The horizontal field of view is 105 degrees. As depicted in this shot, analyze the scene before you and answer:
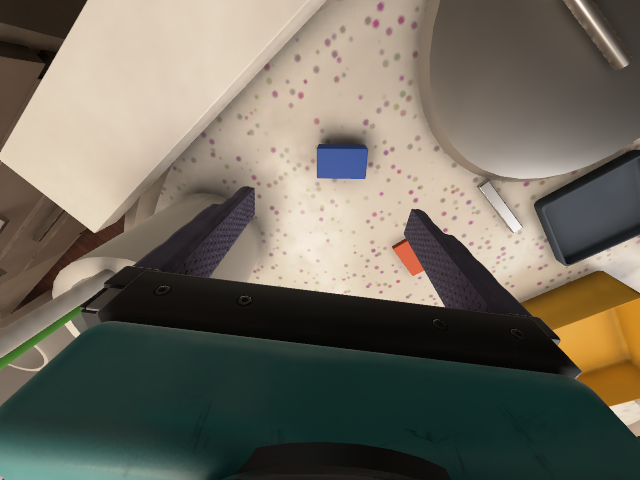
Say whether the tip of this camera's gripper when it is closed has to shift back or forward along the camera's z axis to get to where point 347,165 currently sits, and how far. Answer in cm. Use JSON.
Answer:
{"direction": "forward", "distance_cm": 16.0}

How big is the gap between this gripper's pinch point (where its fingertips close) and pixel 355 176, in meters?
0.19

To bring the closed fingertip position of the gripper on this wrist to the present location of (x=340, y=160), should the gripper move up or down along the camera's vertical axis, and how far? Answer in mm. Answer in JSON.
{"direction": "up", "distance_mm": 94}

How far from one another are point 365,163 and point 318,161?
7.0cm

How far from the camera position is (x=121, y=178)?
0.38m

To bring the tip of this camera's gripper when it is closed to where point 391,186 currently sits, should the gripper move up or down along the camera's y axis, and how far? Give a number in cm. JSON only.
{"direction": "up", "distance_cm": 6.8}

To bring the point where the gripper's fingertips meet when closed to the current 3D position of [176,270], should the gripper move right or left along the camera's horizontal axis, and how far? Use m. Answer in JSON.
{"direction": "left", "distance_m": 0.068}

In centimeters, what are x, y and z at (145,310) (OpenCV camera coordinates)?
(-4.6, 1.9, 6.5)

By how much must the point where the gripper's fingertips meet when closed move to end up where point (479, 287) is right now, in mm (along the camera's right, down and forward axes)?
(64, 46, -93)

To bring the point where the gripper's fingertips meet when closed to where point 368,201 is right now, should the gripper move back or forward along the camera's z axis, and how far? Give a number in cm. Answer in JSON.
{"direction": "forward", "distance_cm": 23.1}

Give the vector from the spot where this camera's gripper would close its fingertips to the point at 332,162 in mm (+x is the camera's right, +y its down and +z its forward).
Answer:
(9, -91, 159)

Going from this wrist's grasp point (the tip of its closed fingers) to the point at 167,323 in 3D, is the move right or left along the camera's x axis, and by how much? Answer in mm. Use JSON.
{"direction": "left", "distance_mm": 49}

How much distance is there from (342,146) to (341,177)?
0.149 feet

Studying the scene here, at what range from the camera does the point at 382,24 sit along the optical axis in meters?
0.32

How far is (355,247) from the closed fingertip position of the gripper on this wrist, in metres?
0.28

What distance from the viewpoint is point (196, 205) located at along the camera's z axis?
389 mm

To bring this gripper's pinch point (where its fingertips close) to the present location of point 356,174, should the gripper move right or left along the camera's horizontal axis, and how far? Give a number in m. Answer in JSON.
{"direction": "right", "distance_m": 0.046}

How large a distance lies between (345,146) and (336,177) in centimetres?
4.7

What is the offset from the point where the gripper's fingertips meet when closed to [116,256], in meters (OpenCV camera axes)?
(-0.219, 0.041, 0.046)

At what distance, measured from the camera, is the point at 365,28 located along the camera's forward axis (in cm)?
32.6
